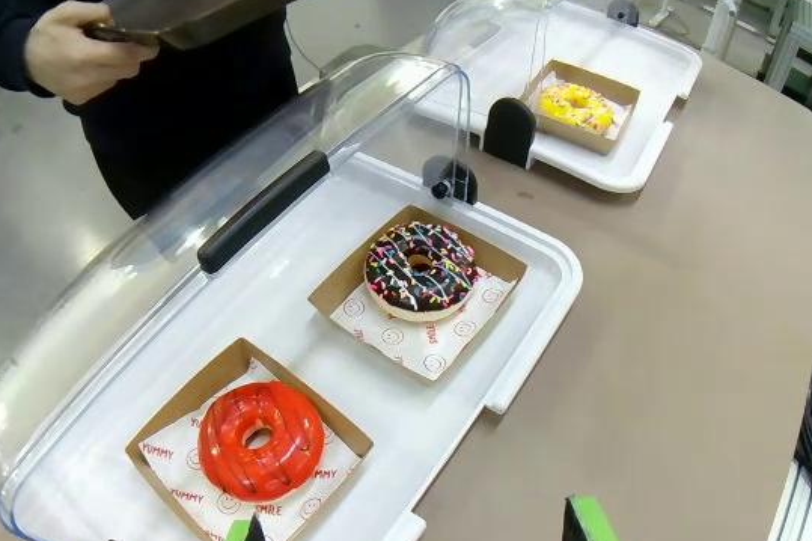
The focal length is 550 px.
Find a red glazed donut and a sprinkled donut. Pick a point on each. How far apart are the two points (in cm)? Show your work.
Red glazed donut: at (259, 473), depth ~ 35.8 cm
Sprinkled donut: at (421, 268), depth ~ 45.3 cm
Offset in the image plane ~ 19.0 cm
Depth offset = 45.3 - 35.8 = 9.5 cm
Straight-line distance = sqrt(offset in the image plane**2 + depth offset**2) = sqrt(19.0**2 + 9.5**2) = 21.2 cm
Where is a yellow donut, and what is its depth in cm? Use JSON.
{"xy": [574, 104], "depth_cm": 59.3}
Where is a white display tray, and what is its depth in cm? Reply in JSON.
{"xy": [82, 495], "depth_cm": 37.5}
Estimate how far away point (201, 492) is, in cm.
37.9
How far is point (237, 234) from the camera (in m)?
0.258
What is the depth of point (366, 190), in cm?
54.7
